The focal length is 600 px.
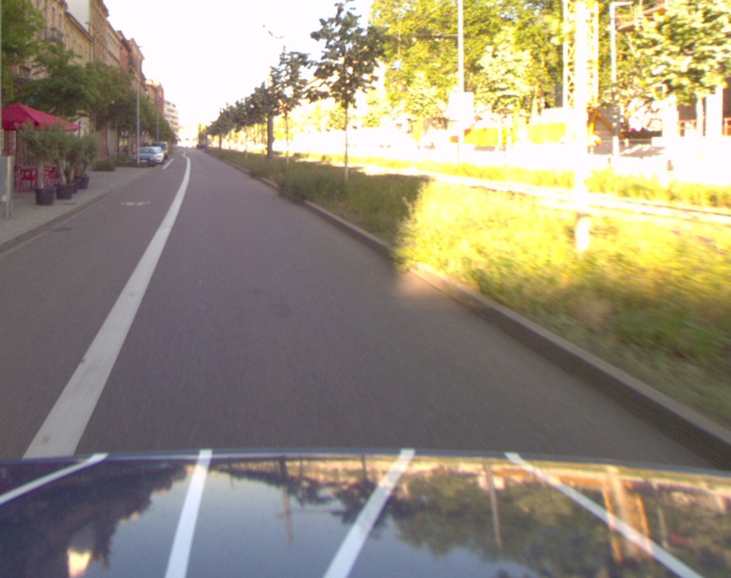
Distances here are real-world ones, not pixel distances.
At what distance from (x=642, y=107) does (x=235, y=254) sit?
86.2m

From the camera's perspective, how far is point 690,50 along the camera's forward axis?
18.8 m

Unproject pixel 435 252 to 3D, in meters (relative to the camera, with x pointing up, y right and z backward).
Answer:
(0.45, 0.70, -7.43)

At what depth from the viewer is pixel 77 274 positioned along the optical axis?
7.49 metres

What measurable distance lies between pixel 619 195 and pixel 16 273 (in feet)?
57.5

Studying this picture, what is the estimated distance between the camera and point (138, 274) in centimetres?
762

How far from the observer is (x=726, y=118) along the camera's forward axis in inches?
1660

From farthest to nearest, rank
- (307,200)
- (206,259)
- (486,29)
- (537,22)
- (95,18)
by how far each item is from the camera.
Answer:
1. (486,29)
2. (537,22)
3. (95,18)
4. (307,200)
5. (206,259)

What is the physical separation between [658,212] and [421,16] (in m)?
53.3

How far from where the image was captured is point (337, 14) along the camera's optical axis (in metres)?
15.0

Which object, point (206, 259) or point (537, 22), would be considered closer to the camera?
point (206, 259)

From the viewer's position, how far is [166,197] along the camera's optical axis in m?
17.6

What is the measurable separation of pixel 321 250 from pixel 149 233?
3851mm

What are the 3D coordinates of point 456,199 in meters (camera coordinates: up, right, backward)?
(1.79, 1.63, -12.52)

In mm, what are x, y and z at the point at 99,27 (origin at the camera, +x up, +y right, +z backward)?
(27462, -28363, -55938)

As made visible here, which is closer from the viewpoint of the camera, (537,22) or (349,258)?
(349,258)

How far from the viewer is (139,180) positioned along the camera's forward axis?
25.8 m

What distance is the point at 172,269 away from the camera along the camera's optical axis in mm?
7875

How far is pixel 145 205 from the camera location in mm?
15749

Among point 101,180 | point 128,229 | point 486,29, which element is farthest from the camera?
point 486,29

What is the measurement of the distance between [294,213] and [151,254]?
5.27 m

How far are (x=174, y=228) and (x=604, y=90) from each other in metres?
75.3

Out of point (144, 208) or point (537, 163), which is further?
point (537, 163)
